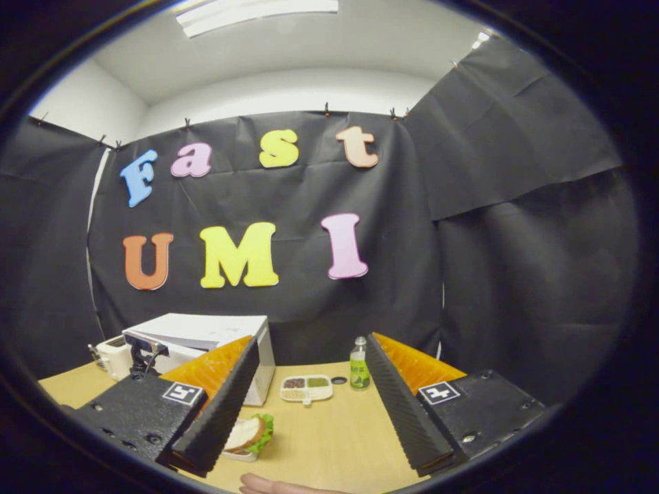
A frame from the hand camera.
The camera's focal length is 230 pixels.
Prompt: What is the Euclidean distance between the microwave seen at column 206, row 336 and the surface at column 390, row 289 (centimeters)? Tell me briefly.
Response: ~71.2cm

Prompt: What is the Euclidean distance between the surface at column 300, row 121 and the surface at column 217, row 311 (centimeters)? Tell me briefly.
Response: ~115.1cm

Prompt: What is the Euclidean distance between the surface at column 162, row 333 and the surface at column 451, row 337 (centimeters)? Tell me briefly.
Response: ~105.7cm

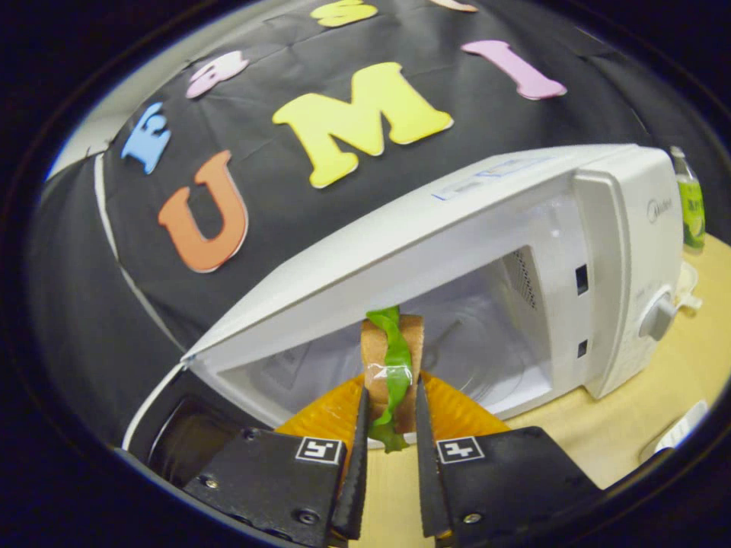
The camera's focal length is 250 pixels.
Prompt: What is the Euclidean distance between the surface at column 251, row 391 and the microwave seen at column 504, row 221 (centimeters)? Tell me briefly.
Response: ~26.9cm

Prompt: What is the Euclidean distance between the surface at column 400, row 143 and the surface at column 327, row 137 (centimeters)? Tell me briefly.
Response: ~15.9cm

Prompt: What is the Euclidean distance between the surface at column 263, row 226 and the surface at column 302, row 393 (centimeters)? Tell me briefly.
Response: ~42.9cm

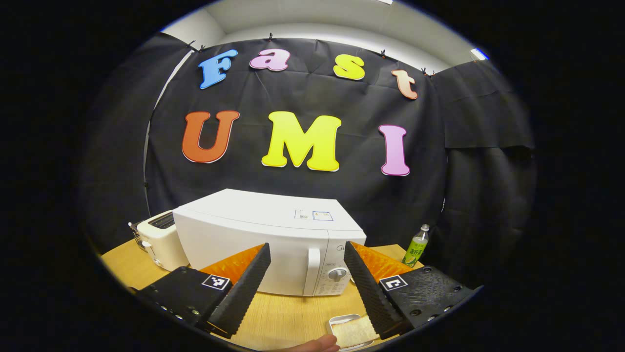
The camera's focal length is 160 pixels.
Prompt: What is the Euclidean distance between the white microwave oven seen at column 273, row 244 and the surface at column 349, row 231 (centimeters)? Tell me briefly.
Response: ~15.0cm

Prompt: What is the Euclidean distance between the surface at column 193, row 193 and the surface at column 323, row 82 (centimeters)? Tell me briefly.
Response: ~94.0cm

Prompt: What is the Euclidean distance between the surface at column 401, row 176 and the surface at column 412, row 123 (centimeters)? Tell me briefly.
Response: ~36.7cm

